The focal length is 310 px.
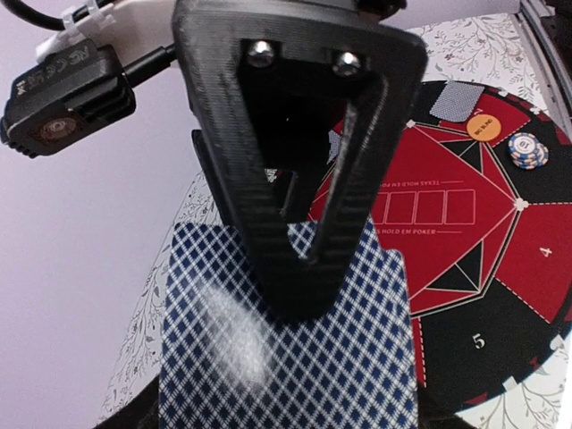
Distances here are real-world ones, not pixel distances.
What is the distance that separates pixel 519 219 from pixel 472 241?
61 millimetres

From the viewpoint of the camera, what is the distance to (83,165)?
498mm

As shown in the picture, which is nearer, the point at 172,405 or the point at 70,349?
the point at 172,405

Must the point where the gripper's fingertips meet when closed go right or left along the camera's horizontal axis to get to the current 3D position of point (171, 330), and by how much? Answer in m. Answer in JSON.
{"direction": "left", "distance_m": 0.029}

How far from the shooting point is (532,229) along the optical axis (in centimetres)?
24.6

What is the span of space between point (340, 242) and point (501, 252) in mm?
281

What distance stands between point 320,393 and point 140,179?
0.632 m

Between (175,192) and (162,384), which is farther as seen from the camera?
(175,192)

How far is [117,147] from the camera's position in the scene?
55.3 centimetres

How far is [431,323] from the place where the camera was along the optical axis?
267 mm

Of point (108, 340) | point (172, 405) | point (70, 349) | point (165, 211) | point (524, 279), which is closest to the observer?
point (172, 405)

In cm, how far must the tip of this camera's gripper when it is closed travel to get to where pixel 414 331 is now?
23.5

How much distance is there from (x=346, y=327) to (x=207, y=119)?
0.185ft

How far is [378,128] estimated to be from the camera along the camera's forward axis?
7.4 centimetres

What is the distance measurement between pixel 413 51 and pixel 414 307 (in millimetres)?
280

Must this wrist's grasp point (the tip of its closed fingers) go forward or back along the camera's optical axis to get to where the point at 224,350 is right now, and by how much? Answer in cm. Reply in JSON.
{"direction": "back", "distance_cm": 2.4}

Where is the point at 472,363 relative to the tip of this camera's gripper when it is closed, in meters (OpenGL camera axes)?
(0.175, -0.091, -0.129)

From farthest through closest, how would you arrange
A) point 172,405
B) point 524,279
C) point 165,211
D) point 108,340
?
1. point 165,211
2. point 108,340
3. point 524,279
4. point 172,405

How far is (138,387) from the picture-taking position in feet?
1.477

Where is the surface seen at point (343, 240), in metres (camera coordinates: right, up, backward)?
(0.015, -0.008, -0.075)

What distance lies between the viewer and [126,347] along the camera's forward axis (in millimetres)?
526

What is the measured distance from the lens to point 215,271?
0.077 m

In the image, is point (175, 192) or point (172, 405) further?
point (175, 192)

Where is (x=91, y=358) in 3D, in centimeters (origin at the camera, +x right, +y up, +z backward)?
(-39.1, -30.2, -48.5)

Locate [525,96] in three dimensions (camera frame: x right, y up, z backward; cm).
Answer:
(34.2, 16.0, -31.7)

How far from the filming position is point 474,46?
1.376 ft

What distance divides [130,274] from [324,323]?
0.615 metres
